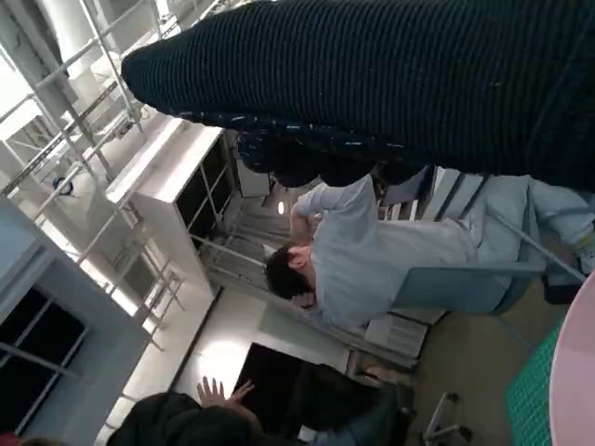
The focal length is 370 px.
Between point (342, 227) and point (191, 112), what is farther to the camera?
point (342, 227)

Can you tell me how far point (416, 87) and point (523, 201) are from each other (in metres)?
1.192

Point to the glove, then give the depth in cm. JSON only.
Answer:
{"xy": [391, 84], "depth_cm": 6.6}

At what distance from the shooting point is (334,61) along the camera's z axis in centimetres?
6.9

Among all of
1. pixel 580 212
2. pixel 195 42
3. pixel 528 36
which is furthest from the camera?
pixel 580 212

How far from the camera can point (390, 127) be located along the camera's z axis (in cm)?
6.9

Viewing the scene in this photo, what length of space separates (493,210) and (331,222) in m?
0.483

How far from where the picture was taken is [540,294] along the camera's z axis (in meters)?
1.553

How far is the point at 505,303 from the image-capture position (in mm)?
1160

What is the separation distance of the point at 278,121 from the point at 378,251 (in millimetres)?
1052

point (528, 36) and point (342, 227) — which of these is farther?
point (342, 227)

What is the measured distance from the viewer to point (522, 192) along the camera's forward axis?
3.509ft

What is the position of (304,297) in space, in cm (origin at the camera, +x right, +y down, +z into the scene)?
(2.5, 24.6, 120.7)

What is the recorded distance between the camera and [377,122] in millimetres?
70

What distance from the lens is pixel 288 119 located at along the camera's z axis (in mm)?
77

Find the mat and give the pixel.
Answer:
(530,399)

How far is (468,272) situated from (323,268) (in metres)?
0.418

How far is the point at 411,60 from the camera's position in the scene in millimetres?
64

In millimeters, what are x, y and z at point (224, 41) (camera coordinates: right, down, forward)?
(-15, -37, 77)
